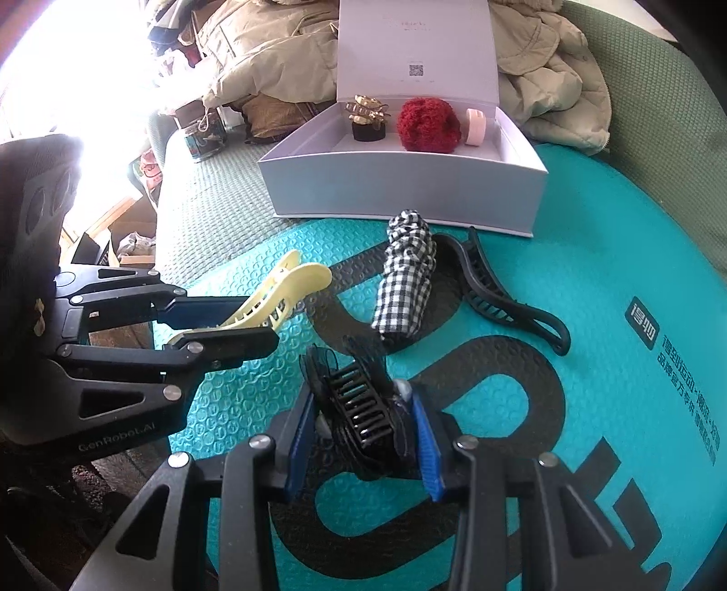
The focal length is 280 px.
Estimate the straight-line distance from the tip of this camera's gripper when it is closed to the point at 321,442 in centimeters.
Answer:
3.5

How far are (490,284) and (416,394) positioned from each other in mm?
85

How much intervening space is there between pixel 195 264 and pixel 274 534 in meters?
0.233

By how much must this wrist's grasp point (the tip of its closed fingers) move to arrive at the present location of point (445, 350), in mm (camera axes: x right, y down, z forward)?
(47, -16, 24)

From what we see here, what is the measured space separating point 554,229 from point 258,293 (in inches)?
9.57

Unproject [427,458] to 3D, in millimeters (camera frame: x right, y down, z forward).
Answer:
(22, 47, 80)

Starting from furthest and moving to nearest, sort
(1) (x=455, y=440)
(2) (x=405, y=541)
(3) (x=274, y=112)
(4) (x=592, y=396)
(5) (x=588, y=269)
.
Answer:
(3) (x=274, y=112), (5) (x=588, y=269), (4) (x=592, y=396), (2) (x=405, y=541), (1) (x=455, y=440)

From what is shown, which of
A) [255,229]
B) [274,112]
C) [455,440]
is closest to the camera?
[455,440]

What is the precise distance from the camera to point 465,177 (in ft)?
0.554

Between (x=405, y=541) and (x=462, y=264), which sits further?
(x=462, y=264)

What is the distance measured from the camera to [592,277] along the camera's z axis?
6.48 inches

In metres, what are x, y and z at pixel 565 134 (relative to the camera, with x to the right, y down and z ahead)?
(0.321, -0.281, 0.277)

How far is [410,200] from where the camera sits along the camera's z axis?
0.648 ft

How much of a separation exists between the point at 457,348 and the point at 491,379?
1.08 inches

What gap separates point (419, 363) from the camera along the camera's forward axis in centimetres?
15.1

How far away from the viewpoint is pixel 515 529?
0.091 m

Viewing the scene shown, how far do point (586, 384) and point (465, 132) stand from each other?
0.312 meters

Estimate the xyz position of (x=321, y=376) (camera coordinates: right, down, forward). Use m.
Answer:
(-0.016, 0.026, 0.114)

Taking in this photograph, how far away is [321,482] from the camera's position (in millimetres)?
120

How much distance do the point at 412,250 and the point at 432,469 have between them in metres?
0.123

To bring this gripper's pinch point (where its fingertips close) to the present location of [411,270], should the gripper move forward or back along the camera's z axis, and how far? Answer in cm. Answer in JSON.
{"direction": "forward", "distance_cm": 2.5}

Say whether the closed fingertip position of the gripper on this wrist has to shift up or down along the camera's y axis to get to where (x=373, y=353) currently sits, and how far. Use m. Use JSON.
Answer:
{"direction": "up", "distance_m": 0.020}

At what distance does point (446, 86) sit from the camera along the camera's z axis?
26.7 cm

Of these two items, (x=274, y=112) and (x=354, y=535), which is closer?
(x=354, y=535)

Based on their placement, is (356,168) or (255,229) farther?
(255,229)

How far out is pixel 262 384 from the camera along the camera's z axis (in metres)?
0.152

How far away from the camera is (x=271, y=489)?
0.064 m
